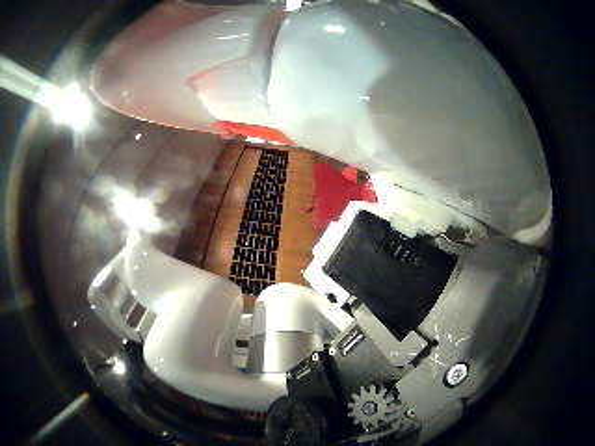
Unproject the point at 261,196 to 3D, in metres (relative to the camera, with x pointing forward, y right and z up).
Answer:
(3.238, -0.854, 0.566)

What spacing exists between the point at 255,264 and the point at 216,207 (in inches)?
59.57

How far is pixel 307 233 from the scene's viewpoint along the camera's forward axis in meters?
3.049

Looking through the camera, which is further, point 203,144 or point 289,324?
point 203,144

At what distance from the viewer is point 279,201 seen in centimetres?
327.8

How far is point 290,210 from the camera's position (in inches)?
127.13

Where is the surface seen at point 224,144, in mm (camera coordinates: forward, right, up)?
(3271, -1994, 2067)

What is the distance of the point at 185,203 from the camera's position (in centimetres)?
235.9

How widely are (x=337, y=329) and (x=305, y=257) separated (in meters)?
2.731

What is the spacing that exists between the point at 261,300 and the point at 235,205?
3.106 meters

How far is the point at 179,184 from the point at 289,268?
2.638 metres

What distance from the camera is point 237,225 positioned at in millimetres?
2780

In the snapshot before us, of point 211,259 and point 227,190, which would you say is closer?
point 211,259

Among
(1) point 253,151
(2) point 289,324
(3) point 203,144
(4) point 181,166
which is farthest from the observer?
(1) point 253,151

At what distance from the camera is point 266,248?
9.054ft

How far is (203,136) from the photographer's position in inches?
92.99

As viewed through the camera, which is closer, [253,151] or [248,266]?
[248,266]

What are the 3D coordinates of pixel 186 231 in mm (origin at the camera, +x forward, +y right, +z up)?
(2425, -2269, -232)

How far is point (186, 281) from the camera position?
127 mm

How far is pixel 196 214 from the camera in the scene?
2.623m

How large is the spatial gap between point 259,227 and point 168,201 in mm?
1828

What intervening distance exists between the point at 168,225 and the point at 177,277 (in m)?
2.841

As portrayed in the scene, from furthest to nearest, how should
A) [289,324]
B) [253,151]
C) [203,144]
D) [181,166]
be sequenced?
[253,151] > [203,144] > [181,166] > [289,324]
